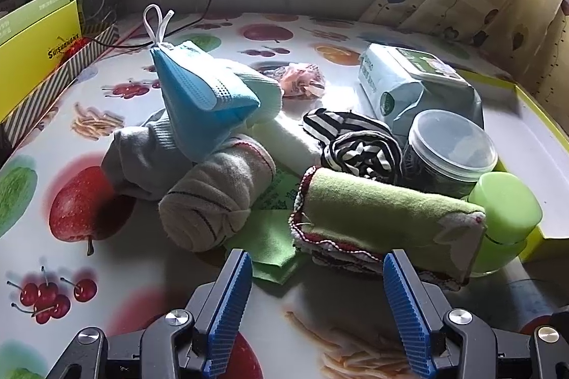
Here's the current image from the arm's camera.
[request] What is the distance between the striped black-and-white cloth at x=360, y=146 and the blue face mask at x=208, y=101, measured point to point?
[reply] Straight line: 4.6 in.
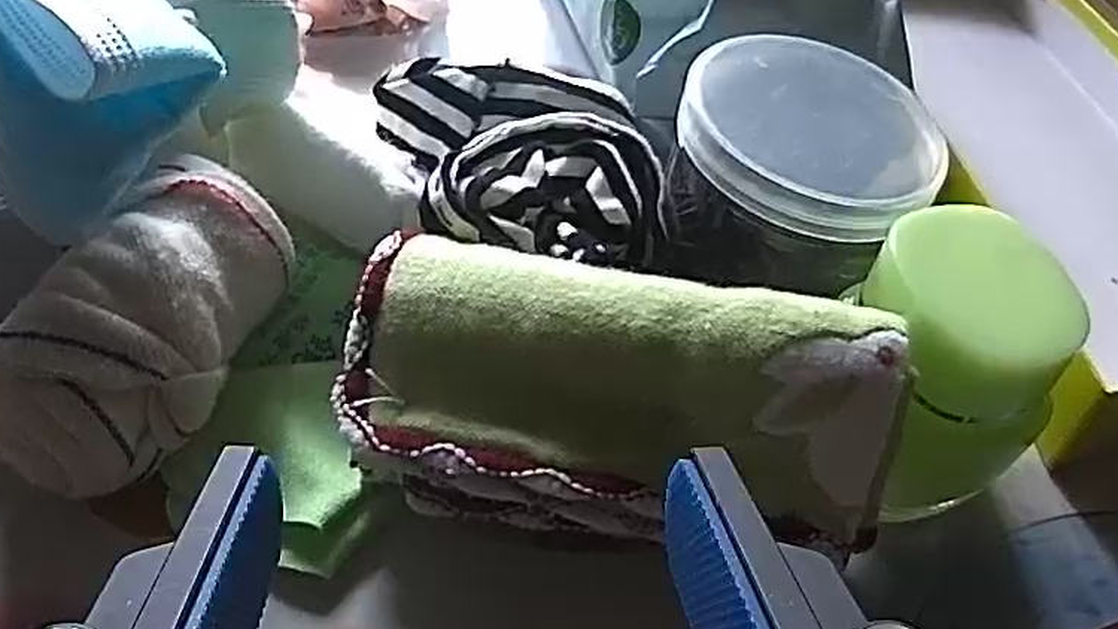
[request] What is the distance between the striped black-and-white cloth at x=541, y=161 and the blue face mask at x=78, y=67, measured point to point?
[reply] Straight line: 4.6 in.
